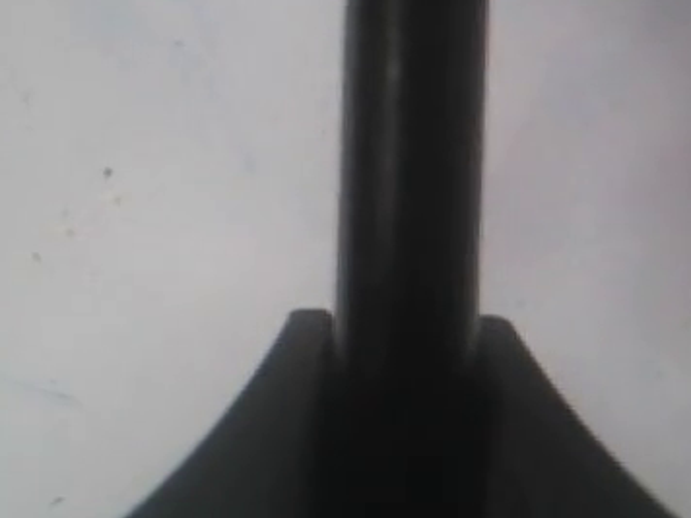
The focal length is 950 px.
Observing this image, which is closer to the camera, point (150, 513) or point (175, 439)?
point (150, 513)

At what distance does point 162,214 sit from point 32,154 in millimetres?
21

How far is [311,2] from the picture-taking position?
0.437 ft

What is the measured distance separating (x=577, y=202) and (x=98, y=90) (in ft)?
0.246

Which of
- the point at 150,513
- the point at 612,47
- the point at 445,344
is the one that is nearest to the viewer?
the point at 150,513

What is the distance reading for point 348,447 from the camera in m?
0.104

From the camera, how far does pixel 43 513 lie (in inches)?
7.17

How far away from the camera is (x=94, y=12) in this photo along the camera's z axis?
13.4 centimetres

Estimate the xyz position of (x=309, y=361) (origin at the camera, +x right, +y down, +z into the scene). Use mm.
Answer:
(-4, 11, 107)

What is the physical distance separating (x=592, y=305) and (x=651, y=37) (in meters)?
0.047

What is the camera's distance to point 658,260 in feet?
0.517

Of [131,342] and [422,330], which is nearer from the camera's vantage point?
[422,330]

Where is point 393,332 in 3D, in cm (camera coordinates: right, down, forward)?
(0.5, 0.8, 10.3)

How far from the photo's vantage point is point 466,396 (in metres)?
0.105

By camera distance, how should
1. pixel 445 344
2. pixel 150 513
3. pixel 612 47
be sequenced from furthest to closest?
pixel 612 47, pixel 445 344, pixel 150 513

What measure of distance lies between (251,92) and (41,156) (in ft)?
0.109

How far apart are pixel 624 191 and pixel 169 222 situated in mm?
72

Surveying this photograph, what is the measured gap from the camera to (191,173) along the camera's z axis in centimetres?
14.6

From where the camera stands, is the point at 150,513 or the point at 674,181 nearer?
the point at 150,513

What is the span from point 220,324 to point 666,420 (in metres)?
0.082

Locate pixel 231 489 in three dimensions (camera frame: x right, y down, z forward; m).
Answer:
(-0.010, 0.019, 0.084)

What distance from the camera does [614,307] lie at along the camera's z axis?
0.161 metres

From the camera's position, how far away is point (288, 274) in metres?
0.156
